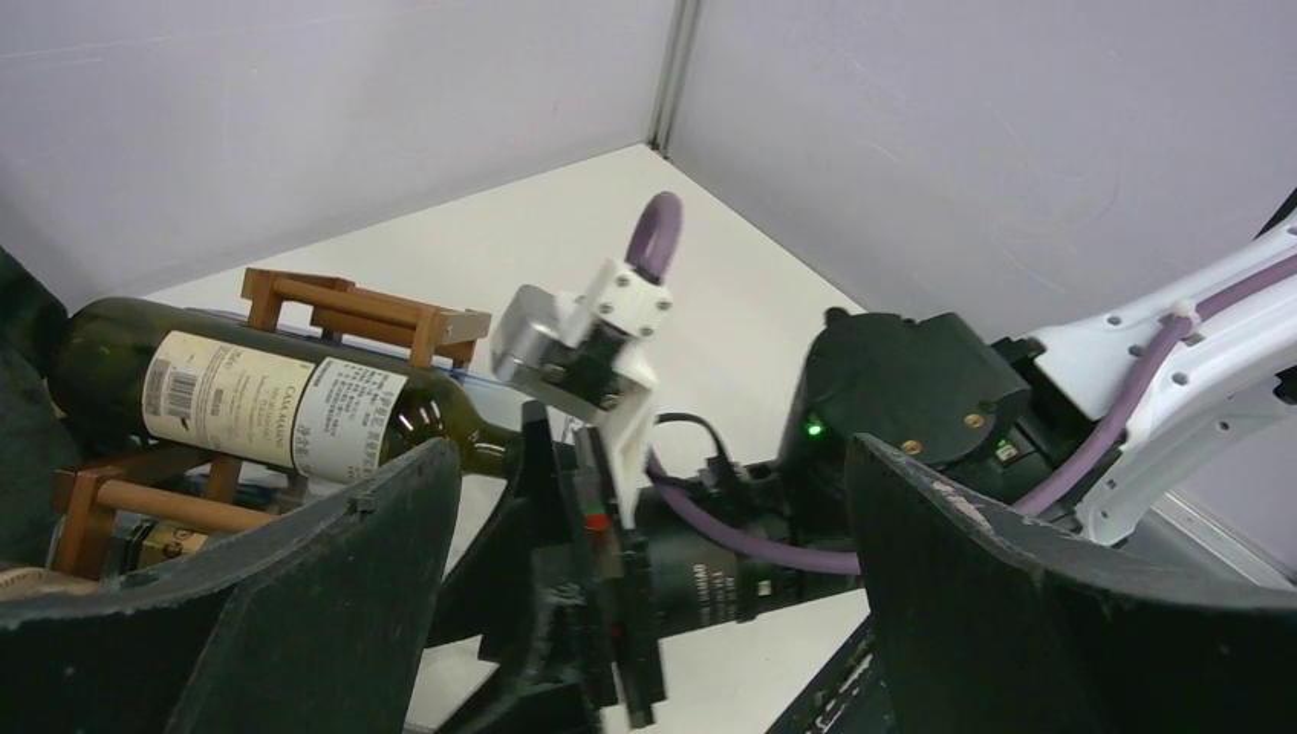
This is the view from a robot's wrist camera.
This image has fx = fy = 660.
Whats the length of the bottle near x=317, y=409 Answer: It's about 24.2 cm long.
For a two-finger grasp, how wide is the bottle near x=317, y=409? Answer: I'd put it at 7.0 cm.
